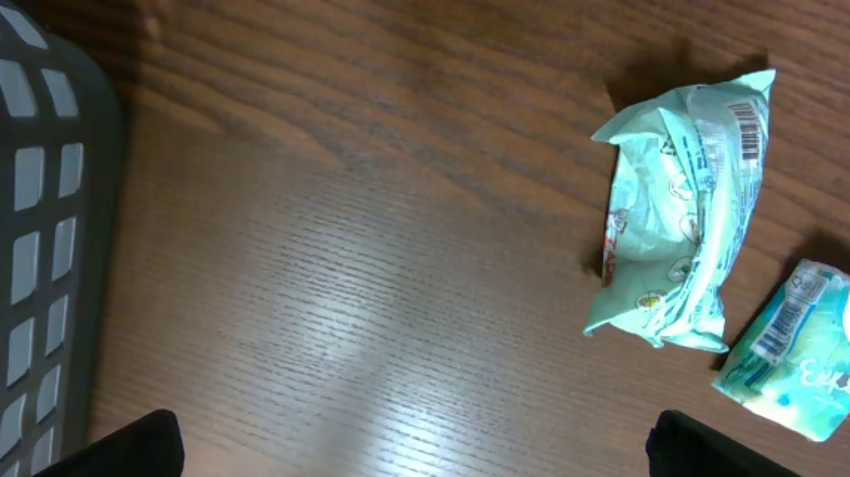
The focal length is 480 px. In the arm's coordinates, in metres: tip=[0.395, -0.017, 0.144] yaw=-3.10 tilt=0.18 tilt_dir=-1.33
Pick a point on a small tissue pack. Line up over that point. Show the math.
Small tissue pack: at (810, 349)
Going straight down, the gripper lands at: (422, 252)
Offset right in the picture ≈ 0.173 m
Offset up in the picture ≈ -0.031 m
Picture right, in the arm's axes = (cos(yaw), sin(yaw)) = (cos(-3.10), sin(-3.10)) = (-0.999, -0.042)
Picture up, in the arm's axes = (-sin(yaw), cos(yaw)) = (0.042, -0.999)
Move = offset right × picture right + offset up × picture up = 0.173 × (-0.999, -0.042) + (-0.031) × (0.042, -0.999) = (-0.174, 0.024) m
Goal = tip + move = (0.395, -0.017) + (-0.174, 0.024) = (0.221, 0.007) m
Length of the move = √((-0.174)² + 0.024²) = 0.176 m
Lined up before the move (within 0.02 m)? 0.176 ≥ 0.02, so no
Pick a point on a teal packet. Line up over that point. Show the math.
Teal packet: at (684, 210)
Going straight down, the gripper lands at: (422, 252)
Offset right in the picture ≈ 0.105 m
Offset up in the picture ≈ 0.030 m
Picture right, in the arm's axes = (cos(yaw), sin(yaw)) = (cos(-3.10), sin(-3.10)) = (-0.999, -0.042)
Picture up, in the arm's axes = (-sin(yaw), cos(yaw)) = (0.042, -0.999)
Move = offset right × picture right + offset up × picture up = 0.105 × (-0.999, -0.042) + 0.030 × (0.042, -0.999) = (-0.104, -0.034) m
Goal = tip + move = (0.395, -0.017) + (-0.104, -0.034) = (0.291, -0.051) m
Length of the move = √((-0.104)² + (-0.034)²) = 0.109 m
Lined up before the move (within 0.02 m)? 0.109 ≥ 0.02, so no
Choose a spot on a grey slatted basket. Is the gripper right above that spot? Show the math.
Grey slatted basket: at (8, 223)
Going straight down, the gripper lands at: (422, 252)
Offset right in the picture ≈ -0.138 m
Offset up in the picture ≈ 0.029 m
Picture right, in the arm's axes = (cos(yaw), sin(yaw)) = (cos(-3.10), sin(-3.10)) = (-0.999, -0.042)
Picture up, in the arm's axes = (-sin(yaw), cos(yaw)) = (0.042, -0.999)
Move = offset right × picture right + offset up × picture up = -0.138 × (-0.999, -0.042) + 0.029 × (0.042, -0.999) = (0.139, -0.023) m
Goal = tip + move = (0.395, -0.017) + (0.139, -0.023) = (0.534, -0.040) m
Length of the move = √(0.139² + (-0.023)²) = 0.141 m
Lined up (within 0.02 m)? 0.141 ≥ 0.02, so no
